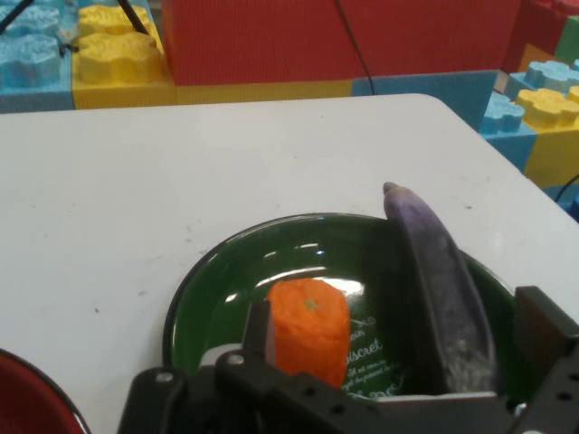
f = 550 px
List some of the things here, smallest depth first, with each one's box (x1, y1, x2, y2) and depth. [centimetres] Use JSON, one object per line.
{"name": "red bowl", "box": [0, 350, 90, 434], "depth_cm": 26.7}
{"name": "orange carrot", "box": [268, 278, 350, 388], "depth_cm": 30.3}
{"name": "green bowl", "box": [163, 214, 538, 400], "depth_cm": 40.4}
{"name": "blue toy block", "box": [0, 34, 74, 113], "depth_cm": 82.7}
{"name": "red toy block", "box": [162, 0, 365, 86], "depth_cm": 84.6}
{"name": "yellow toy block", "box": [72, 5, 176, 108], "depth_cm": 86.4}
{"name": "red toy block", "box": [342, 0, 521, 76], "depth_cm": 92.3}
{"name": "yellow toy block", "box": [176, 80, 353, 104], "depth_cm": 95.1}
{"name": "blue toy block", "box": [352, 71, 497, 130], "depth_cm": 103.8}
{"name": "blue toy block", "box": [480, 92, 537, 172], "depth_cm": 114.9}
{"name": "yellow toy block", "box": [517, 87, 579, 188], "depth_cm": 122.4}
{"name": "blue toy block", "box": [505, 61, 579, 100], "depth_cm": 133.6}
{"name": "red toy block", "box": [502, 0, 579, 72], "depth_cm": 207.5}
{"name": "yellow toy block", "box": [517, 43, 565, 72], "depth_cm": 213.5}

